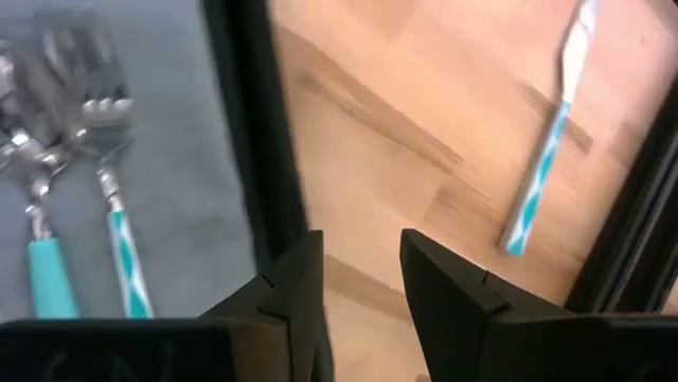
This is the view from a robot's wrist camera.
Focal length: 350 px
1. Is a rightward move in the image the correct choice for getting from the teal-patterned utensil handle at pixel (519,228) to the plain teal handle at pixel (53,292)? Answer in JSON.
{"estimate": "no"}
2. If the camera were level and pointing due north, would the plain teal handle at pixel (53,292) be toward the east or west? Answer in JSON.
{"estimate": "west"}
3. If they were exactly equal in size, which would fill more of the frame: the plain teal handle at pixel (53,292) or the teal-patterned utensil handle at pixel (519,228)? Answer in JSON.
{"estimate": "the plain teal handle"}
